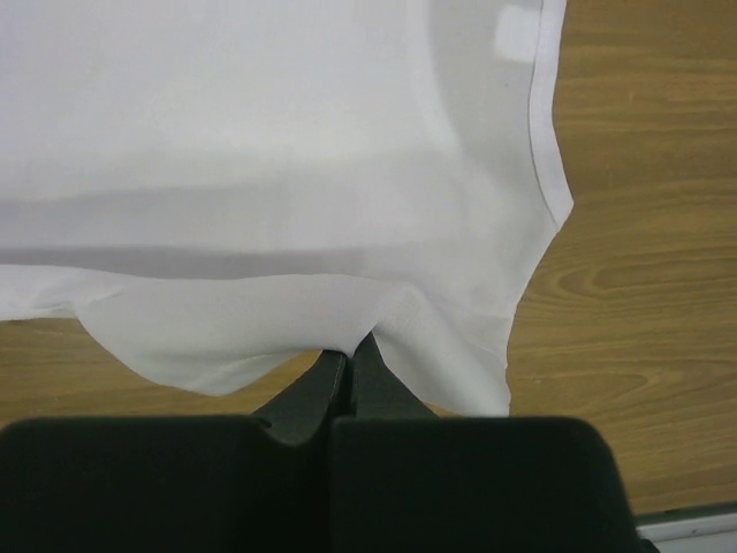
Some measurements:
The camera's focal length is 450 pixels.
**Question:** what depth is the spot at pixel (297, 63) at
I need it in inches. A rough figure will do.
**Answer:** 9 in.

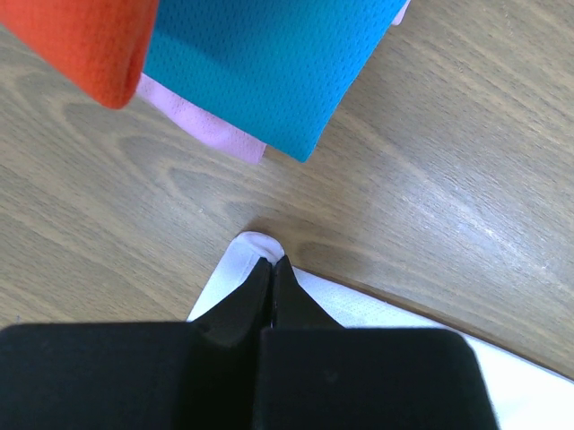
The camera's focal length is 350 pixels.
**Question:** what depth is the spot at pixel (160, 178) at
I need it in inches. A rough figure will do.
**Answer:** 6 in.

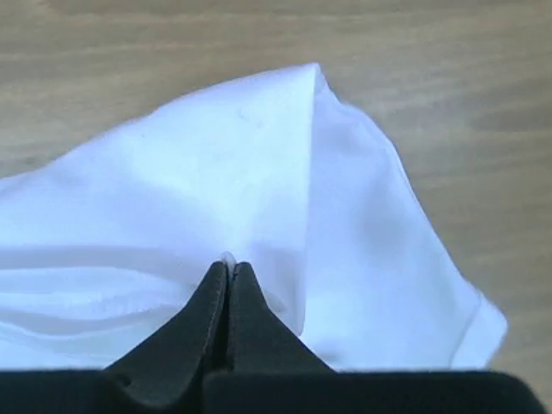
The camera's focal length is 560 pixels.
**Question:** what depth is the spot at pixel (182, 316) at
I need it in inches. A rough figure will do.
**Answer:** 4 in.

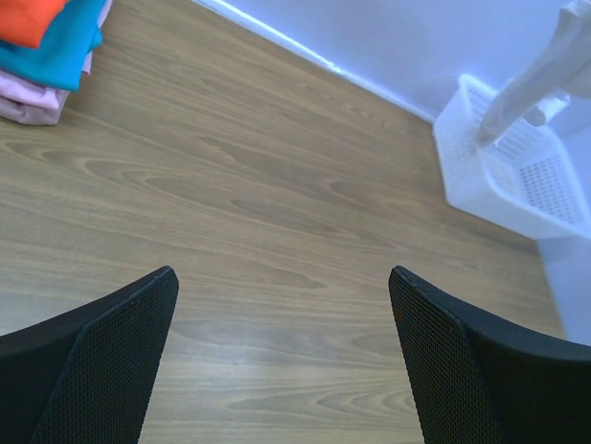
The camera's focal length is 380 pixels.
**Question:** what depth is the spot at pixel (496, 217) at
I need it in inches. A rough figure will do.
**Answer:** 27 in.

